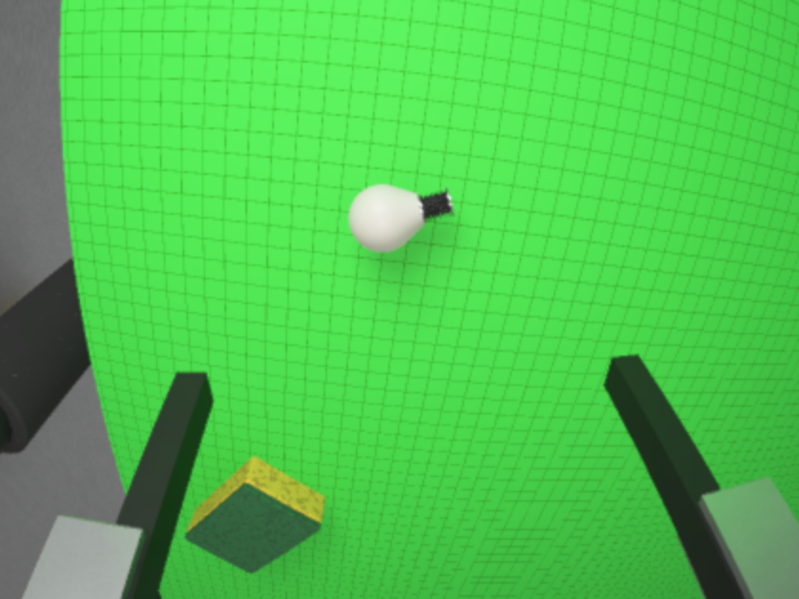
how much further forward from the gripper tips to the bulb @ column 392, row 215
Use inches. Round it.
4
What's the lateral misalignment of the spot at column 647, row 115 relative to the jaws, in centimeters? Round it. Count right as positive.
13
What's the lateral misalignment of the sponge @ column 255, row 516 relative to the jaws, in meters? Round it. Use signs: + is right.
-0.08
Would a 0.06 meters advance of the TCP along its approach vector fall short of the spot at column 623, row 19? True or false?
true
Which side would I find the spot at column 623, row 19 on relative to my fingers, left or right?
right
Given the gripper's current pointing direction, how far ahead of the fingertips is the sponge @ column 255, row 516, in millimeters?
101
